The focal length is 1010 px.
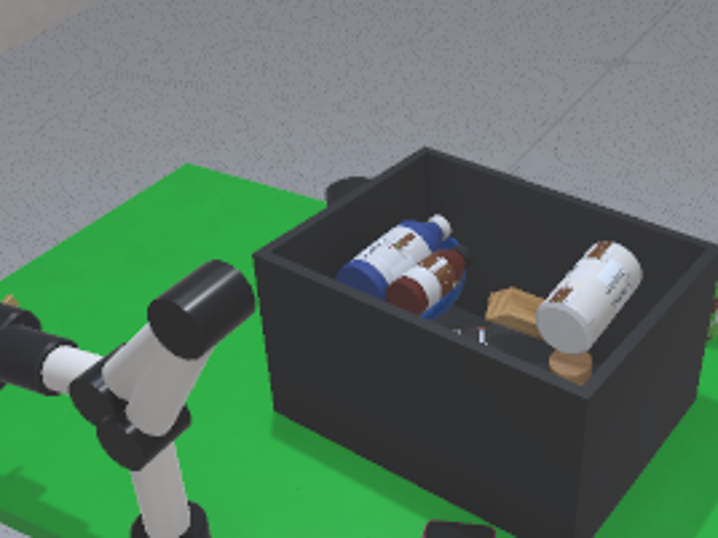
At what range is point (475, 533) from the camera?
1.01 meters

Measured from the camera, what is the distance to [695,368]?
1108mm

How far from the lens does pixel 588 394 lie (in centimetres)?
85.7

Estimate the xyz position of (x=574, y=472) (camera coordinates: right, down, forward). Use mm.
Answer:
(199, 189, 907)

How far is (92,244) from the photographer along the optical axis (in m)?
1.52

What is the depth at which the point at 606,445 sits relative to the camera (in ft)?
3.08

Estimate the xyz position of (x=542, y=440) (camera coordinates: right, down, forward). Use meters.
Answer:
(0.170, 0.160, 0.915)

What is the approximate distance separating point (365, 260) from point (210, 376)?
276 mm

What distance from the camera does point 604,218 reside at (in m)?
1.11

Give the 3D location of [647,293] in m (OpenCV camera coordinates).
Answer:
(0.330, 0.028, 1.118)

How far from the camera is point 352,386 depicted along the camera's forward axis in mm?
1072

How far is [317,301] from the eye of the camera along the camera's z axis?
1.04 m

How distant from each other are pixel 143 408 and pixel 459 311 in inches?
21.50

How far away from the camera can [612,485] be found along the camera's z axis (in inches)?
39.23

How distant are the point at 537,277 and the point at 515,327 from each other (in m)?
0.17
